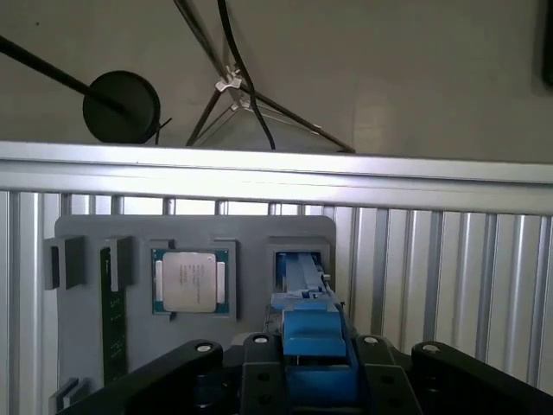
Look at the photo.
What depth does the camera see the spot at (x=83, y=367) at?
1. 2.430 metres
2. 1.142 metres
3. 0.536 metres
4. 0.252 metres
4
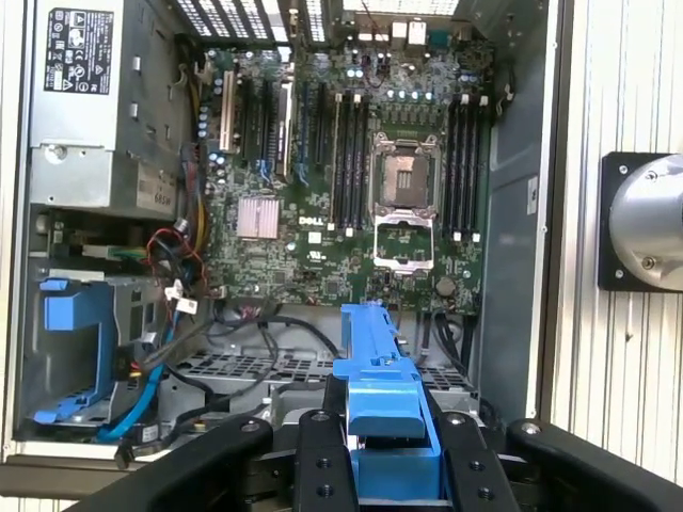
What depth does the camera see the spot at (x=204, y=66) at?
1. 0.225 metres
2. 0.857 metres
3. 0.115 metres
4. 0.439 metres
4
